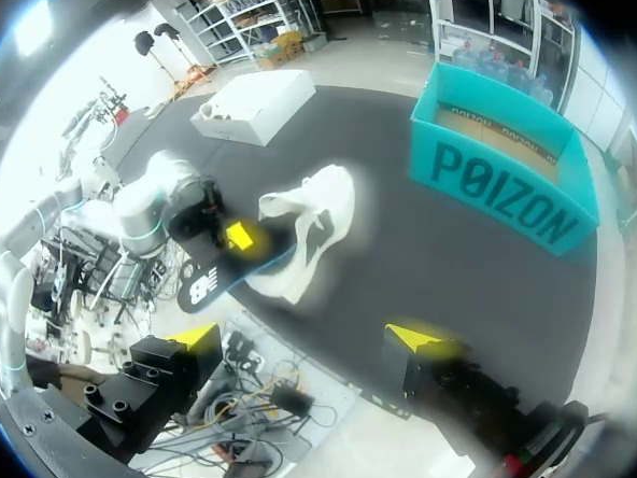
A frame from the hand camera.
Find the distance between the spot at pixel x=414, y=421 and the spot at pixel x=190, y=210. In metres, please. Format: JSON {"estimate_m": 1.244}
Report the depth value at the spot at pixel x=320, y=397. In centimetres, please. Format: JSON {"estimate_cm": 86.7}
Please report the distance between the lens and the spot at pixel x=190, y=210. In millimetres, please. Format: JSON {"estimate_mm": 335}
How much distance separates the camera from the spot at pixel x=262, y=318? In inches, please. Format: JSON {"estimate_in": 16.2}
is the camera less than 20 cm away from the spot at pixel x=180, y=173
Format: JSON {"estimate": false}
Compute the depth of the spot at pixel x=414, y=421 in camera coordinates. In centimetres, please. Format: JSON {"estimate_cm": 76.8}
